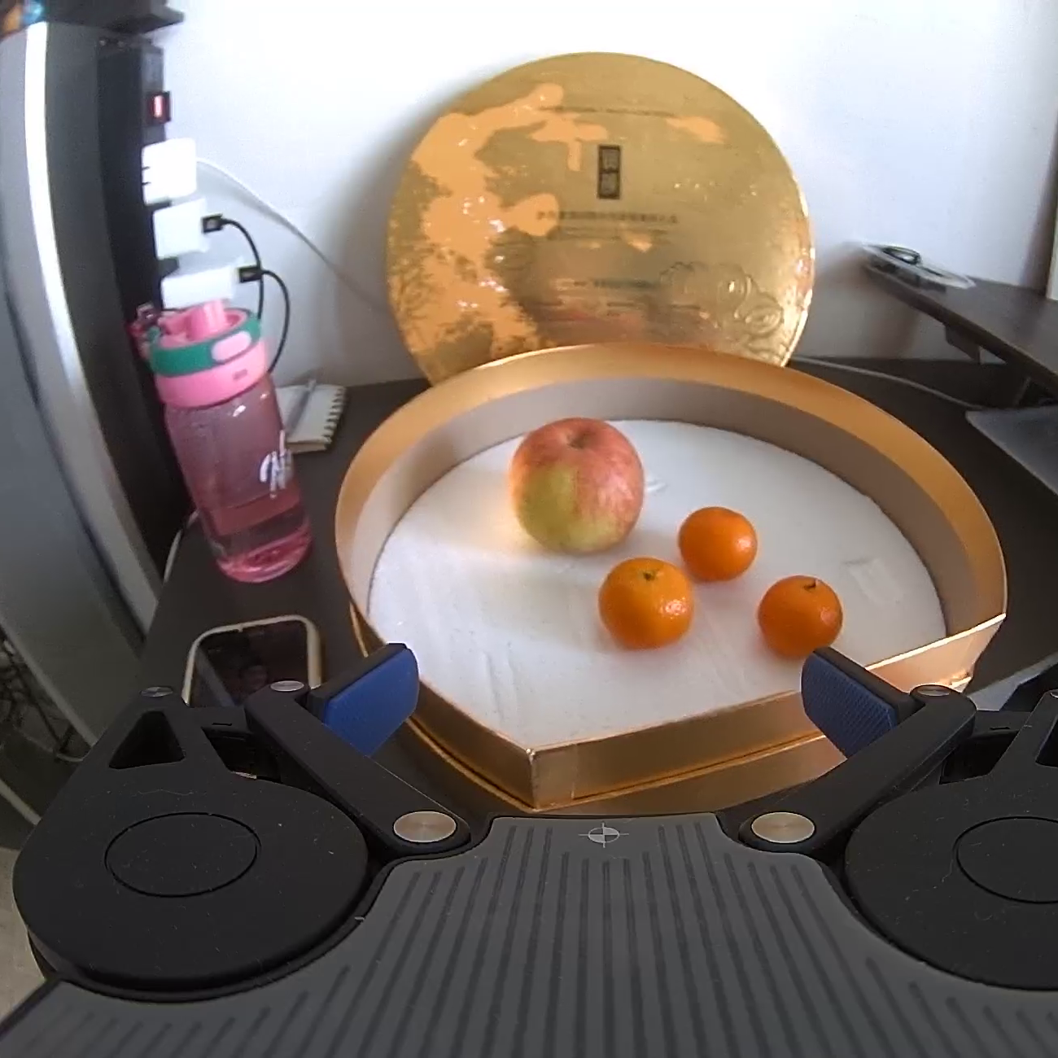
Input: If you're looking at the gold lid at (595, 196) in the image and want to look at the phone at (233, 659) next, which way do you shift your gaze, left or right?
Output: Left
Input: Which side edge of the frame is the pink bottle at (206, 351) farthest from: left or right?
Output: Right
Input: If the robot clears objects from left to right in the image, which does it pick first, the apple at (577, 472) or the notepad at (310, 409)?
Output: The notepad
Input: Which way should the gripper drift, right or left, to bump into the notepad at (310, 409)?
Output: Left
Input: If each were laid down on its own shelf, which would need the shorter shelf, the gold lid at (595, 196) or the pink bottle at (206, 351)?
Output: The pink bottle
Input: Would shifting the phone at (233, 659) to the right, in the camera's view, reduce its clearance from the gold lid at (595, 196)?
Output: Yes
